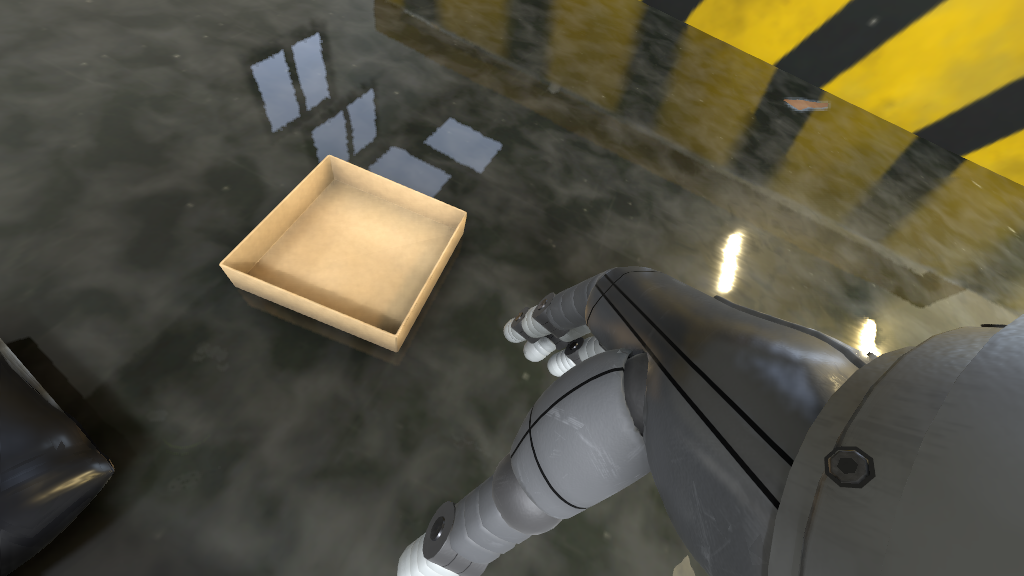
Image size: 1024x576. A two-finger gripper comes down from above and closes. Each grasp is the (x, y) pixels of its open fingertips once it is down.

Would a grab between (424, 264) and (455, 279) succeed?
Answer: Yes

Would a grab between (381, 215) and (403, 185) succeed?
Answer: Yes

